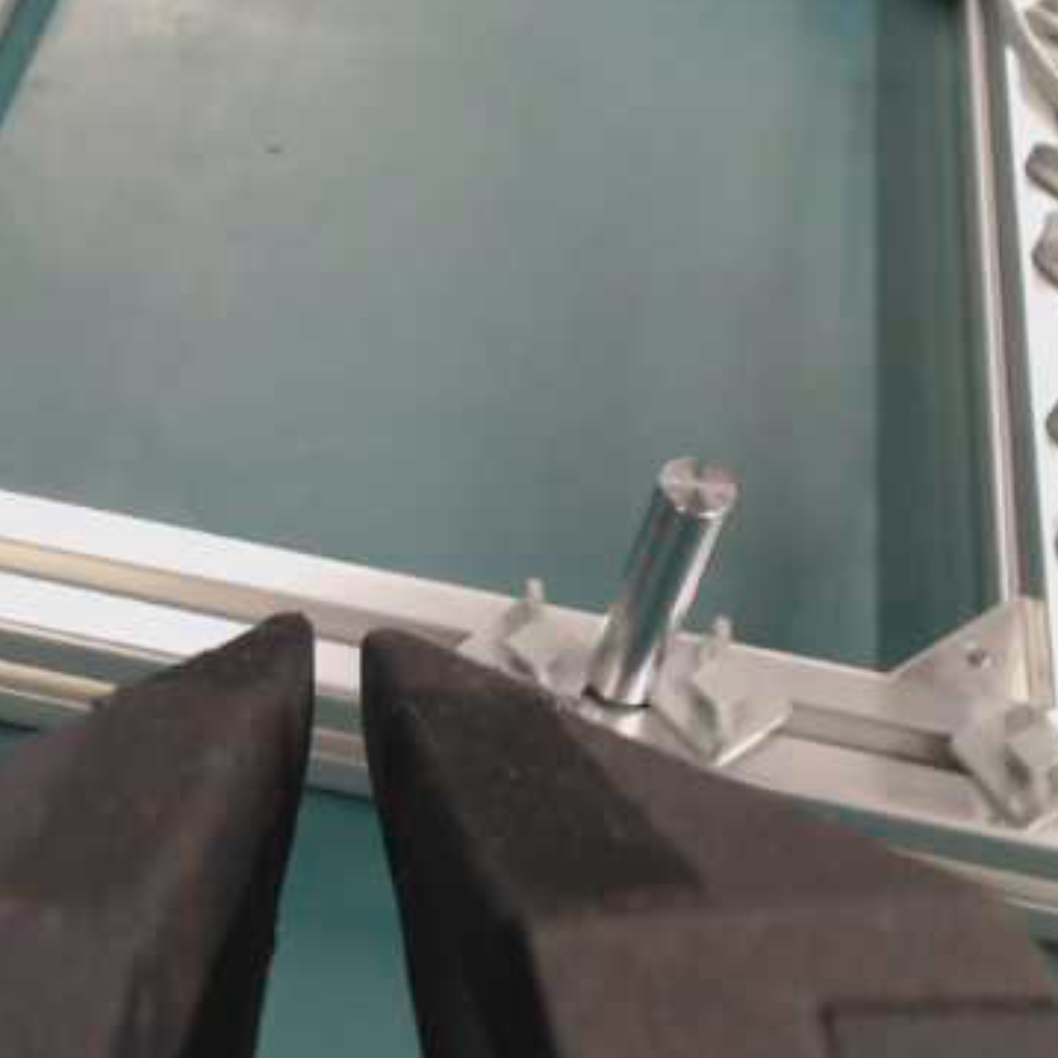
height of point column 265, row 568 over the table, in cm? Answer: Its height is 2.5 cm.
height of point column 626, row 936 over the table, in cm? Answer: It's 23.2 cm up.
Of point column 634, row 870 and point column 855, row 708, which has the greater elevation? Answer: Point column 634, row 870 is higher.
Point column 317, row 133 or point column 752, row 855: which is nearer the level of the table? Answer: It's point column 317, row 133.
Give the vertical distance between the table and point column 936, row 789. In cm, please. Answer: Its height is 2.3 cm.
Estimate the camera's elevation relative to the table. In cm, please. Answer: The camera is at 29.0 cm.
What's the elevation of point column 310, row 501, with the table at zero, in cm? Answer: It's 0.0 cm up.
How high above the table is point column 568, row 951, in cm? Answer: It's 23.2 cm up.
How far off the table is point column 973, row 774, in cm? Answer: Its height is 2.3 cm.
